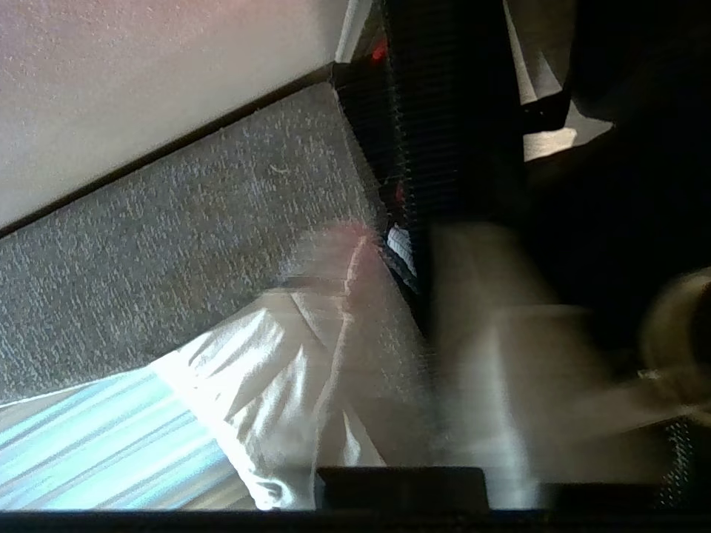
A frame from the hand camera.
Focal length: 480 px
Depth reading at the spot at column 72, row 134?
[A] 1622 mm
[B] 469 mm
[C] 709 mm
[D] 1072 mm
B
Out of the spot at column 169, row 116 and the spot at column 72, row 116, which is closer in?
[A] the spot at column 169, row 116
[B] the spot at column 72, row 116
B
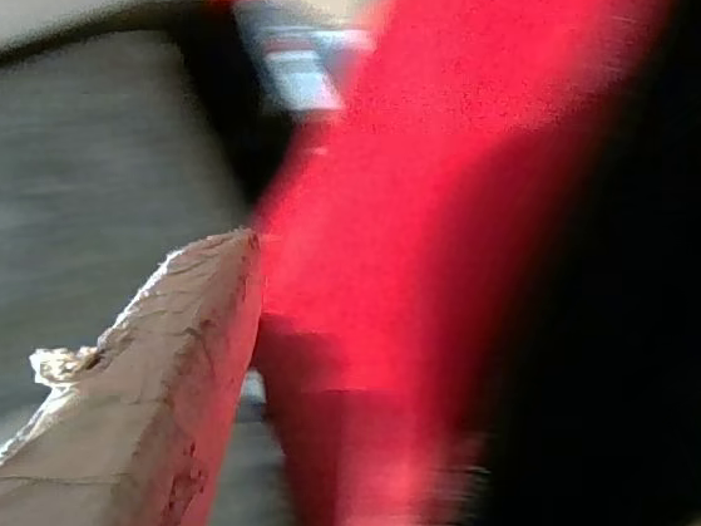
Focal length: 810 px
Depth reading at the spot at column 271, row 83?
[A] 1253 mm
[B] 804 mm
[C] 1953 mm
B
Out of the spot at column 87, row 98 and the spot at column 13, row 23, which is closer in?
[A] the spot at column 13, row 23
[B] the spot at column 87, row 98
A
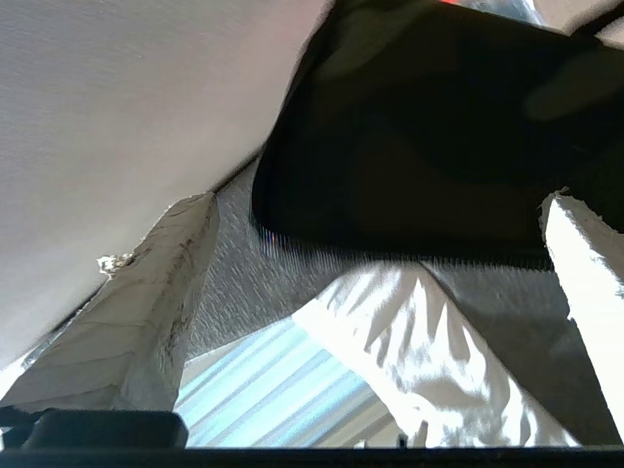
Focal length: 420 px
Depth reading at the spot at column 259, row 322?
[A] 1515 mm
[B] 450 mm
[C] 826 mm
C
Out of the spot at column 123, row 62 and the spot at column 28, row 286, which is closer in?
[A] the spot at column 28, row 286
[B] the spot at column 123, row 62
B
